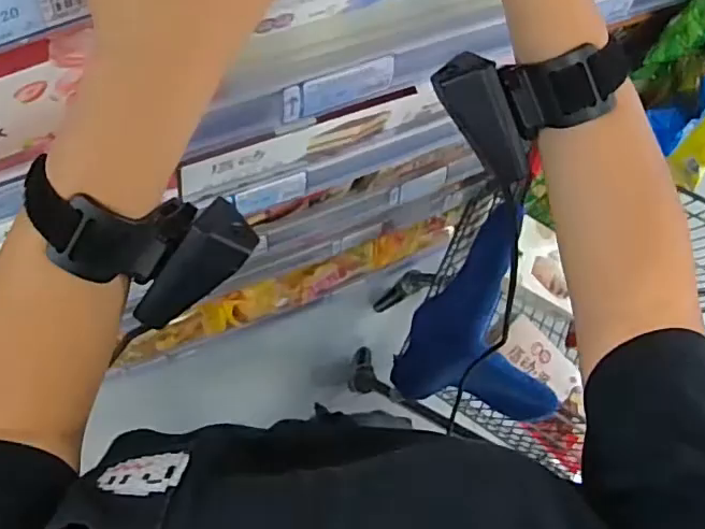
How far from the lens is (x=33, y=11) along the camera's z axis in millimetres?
244

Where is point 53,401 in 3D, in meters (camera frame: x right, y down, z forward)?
(-0.138, 0.068, 0.287)

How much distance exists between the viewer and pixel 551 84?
1.025 ft

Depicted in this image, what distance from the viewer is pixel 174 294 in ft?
0.991

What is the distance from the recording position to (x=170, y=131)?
26.5 centimetres

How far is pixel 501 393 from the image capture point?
733 millimetres

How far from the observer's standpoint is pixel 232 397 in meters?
1.333

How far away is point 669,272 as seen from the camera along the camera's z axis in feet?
1.093

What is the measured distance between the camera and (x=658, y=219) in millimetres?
334

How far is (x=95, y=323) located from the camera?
295 mm

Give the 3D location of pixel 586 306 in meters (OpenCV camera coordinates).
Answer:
(0.131, 0.026, 0.354)

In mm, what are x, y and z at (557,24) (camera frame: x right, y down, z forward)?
(105, -115, 304)

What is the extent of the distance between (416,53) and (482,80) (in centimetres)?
17.4
